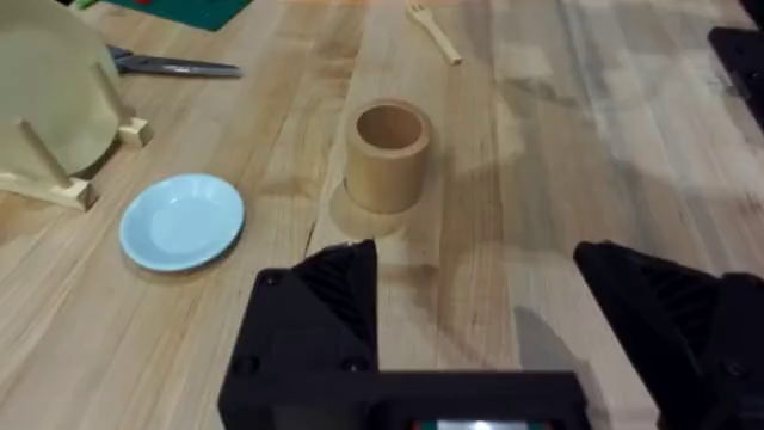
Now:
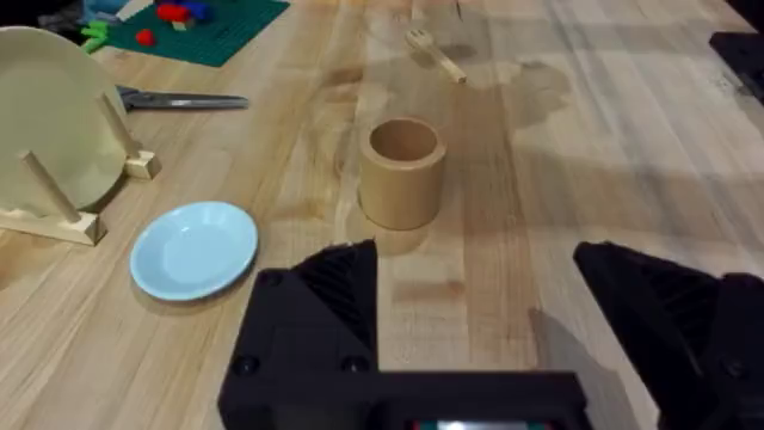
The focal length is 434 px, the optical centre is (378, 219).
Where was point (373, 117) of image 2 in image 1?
[365, 95]
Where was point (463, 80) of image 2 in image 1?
[458, 62]
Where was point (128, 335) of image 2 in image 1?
[117, 299]
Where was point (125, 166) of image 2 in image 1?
[118, 133]
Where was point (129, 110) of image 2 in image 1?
[122, 74]
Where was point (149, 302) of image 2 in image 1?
[138, 270]
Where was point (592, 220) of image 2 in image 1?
[566, 213]
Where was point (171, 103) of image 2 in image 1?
[165, 68]
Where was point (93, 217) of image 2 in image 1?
[85, 184]
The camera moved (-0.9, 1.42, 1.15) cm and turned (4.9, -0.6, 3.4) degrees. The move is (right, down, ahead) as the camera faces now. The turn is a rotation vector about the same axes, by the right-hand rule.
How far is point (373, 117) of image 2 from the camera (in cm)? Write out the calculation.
Same point in image 1: (365, 95)
Lens distortion: small
With the camera's turn undone = (365, 95) rotated by (-4.9, 0.6, -3.4) degrees = (364, 135)
Disparity in y = 135 - 117 = 18 px
Pixels from centre = 135 - 219 = -84 px
Depth = (focal length * move down - pixels from centre * move ahead) / disparity = (434 * 1.42 - (-84) * 1.15) / 18 = (616.28 - (-96.6)) / 18 = 712.88 / 18 = 39.6 cm
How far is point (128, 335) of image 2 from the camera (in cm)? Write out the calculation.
Same point in image 1: (117, 299)
Lens distortion: small
With the camera's turn undone = (117, 299) rotated by (-4.9, 0.6, -3.4) degrees = (124, 353)
Disparity in y = 353 - 335 = 18 px
Pixels from centre = 353 - 219 = 134 px
Depth = (focal length * move down - pixels from centre * move ahead) / disparity = (434 * 1.42 - 134 * 1.15) / 18 = (616.28 - 154.1) / 18 = 462.18 / 18 = 25.7 cm
